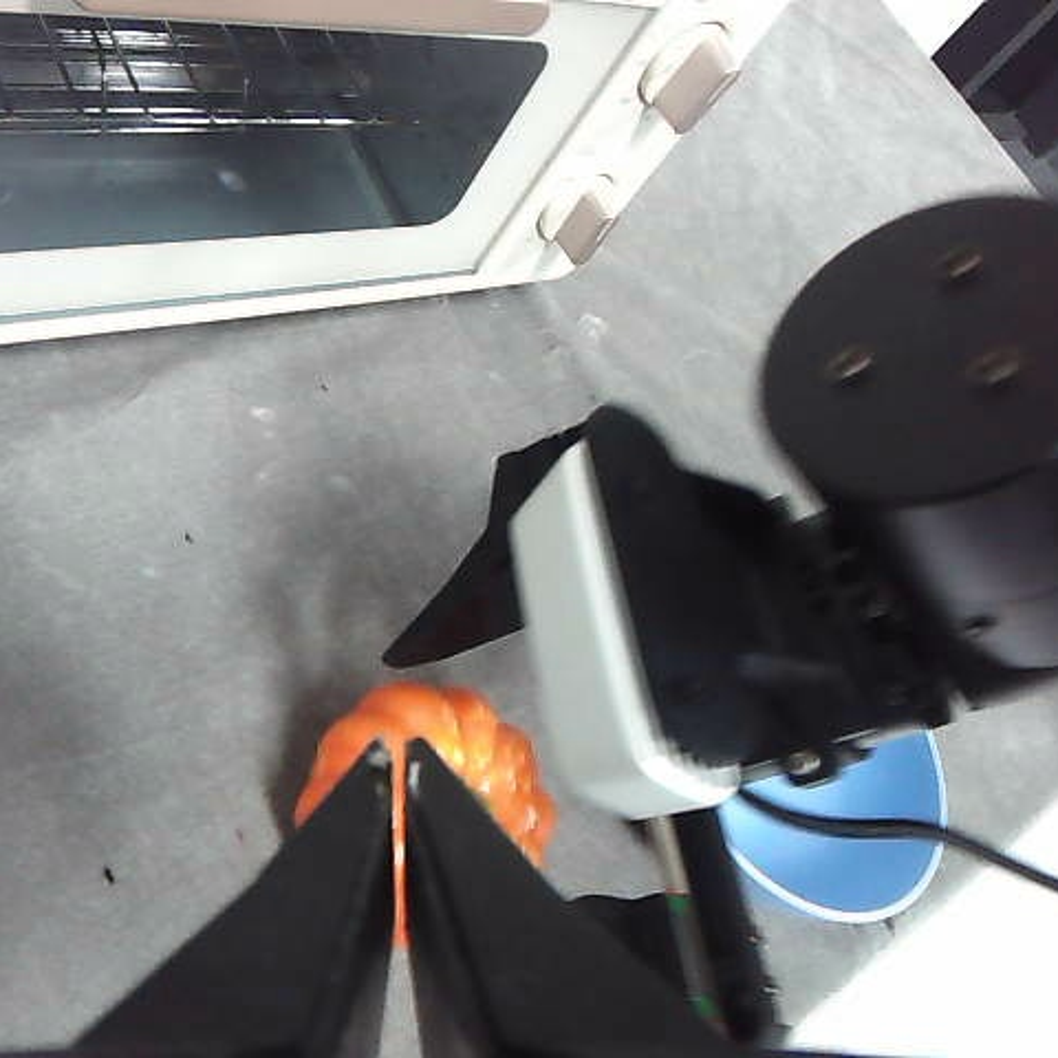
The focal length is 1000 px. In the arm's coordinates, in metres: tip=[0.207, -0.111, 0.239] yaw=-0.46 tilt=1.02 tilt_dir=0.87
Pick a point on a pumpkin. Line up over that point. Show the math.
Pumpkin: at (463, 748)
Going straight down, the gripper lands at: (137, 1045)
Error right in the image: about 0.083 m
Error up in the image: about 0.080 m
Image right, in the arm's axes = (cos(yaw), sin(yaw)) = (cos(-0.46), sin(-0.46)) = (0.896, -0.444)
Image up, in the arm's axes = (-sin(yaw), cos(yaw)) = (0.444, 0.896)
Move = error right * image right + error up * image up = 0.083 * (0.896, -0.444) + 0.080 * (0.444, 0.896) = (0.110, 0.035) m
New position = tip + move = (0.207, -0.111) + (0.110, 0.035) = (0.317, -0.076) m
Length of the move = sqrt(0.110^2 + 0.035^2) = 0.115 m
Lined up before the move (within 0.02 m)? 0.115 >= 0.02, so no
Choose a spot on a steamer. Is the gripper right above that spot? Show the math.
Steamer: at (120, 281)
Going straight down, the gripper lands at: (137, 1045)
Error right in the image: about -0.049 m
Error up in the image: about 0.232 m
Image right, in the arm's axes = (cos(yaw), sin(yaw)) = (cos(-0.46), sin(-0.46)) = (0.896, -0.444)
Image up, in the arm's axes = (-sin(yaw), cos(yaw)) = (0.444, 0.896)
Move = error right * image right + error up * image up = -0.049 * (0.896, -0.444) + 0.232 * (0.444, 0.896) = (0.059, 0.230) m
New position = tip + move = (0.207, -0.111) + (0.059, 0.230) = (0.266, 0.119) m
Length of the move = sqrt(0.059^2 + 0.230^2) = 0.237 m
Lined up (within 0.02 m)? 0.237 >= 0.02, so no
